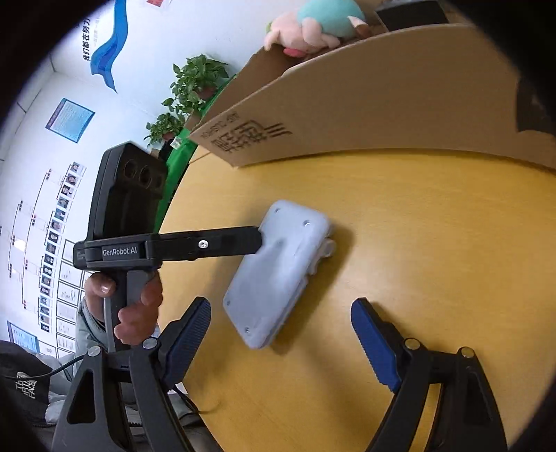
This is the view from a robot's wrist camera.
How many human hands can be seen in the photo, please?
There is one hand visible.
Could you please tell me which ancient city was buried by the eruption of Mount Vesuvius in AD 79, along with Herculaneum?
Pompeii
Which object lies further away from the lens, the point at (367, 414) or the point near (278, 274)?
the point near (278, 274)
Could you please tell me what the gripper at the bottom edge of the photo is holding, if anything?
Nothing; its jaws are open.
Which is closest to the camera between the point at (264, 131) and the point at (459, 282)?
the point at (459, 282)
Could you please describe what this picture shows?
A wide-angle view of a yellowish tabletop with a pale grey, rounded rectangular object on it, a cardboard box with soft toys behind it, and a hand at the left holding a black gripper device.
